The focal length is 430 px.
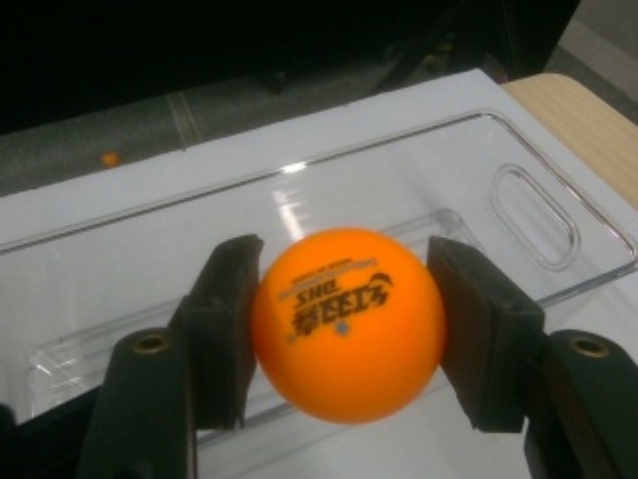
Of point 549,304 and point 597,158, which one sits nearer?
point 549,304

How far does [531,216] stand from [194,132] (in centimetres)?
118.3

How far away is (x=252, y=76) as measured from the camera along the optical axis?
1.411 meters

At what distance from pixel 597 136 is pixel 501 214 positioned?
0.609 ft

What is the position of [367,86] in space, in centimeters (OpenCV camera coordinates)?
(15.9, -50.3, 143.5)

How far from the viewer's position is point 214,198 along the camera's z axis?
0.186 meters

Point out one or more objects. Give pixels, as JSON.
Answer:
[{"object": "clear tray", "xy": [567, 262]}, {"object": "orange ball", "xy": [349, 322]}]

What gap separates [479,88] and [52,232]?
0.321 metres

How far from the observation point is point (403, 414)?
200 mm

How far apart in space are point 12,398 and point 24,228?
0.112 metres

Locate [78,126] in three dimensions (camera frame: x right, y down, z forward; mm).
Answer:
(-710, -333, 1243)

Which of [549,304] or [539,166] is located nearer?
[549,304]

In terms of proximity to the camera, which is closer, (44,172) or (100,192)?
(100,192)

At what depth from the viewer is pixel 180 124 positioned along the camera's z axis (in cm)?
127.1

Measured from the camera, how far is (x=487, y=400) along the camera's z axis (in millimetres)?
73

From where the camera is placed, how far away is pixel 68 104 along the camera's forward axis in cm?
118.2

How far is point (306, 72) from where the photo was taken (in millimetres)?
1446

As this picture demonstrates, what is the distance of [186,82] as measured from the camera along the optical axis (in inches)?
50.52
